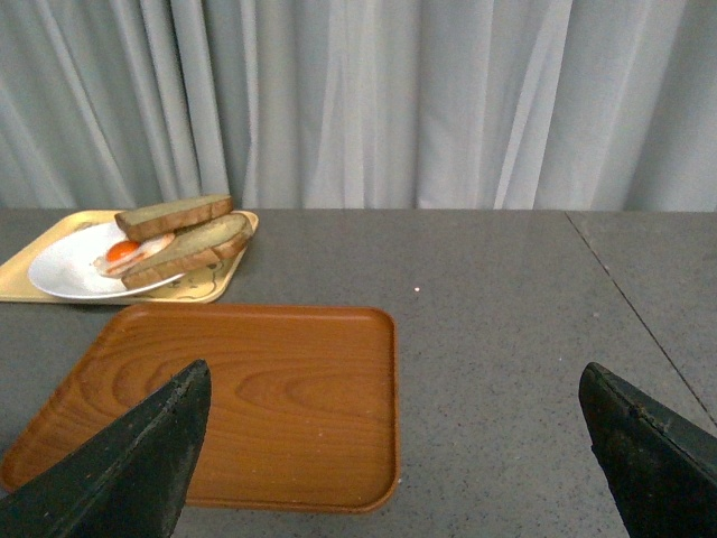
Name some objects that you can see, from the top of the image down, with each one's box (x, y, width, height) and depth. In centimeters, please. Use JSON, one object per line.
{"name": "grey curtain", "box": [0, 0, 717, 211], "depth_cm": 59.9}
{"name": "toasted bread slice", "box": [115, 195, 118, 47], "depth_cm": 52.7}
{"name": "beige tray", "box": [0, 211, 259, 94], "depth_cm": 54.7}
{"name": "toasted bread slice", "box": [121, 213, 132, 76], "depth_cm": 54.3}
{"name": "white plate", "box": [28, 222, 155, 78], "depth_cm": 56.7}
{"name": "fried egg", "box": [93, 233, 82, 45], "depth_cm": 54.9}
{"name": "brown tray", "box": [0, 304, 399, 209], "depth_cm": 38.1}

